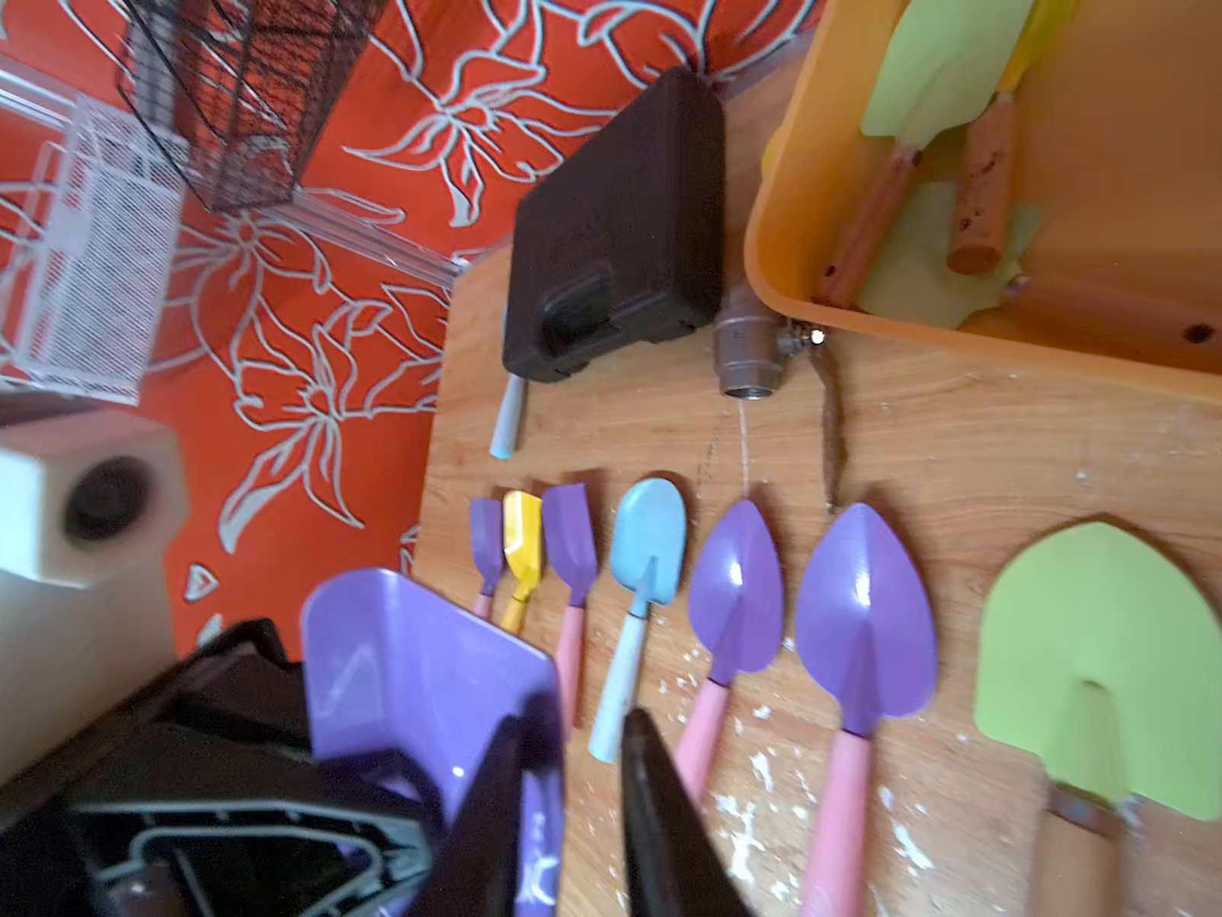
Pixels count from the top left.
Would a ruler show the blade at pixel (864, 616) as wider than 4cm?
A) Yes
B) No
A
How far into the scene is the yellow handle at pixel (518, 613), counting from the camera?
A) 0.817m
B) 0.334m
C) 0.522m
C
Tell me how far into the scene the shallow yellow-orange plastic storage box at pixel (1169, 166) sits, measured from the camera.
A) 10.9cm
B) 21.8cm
B
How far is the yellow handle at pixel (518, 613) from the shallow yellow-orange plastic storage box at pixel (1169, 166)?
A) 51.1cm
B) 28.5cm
A
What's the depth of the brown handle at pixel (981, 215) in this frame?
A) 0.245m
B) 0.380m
A
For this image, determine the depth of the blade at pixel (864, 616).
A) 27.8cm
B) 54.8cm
A
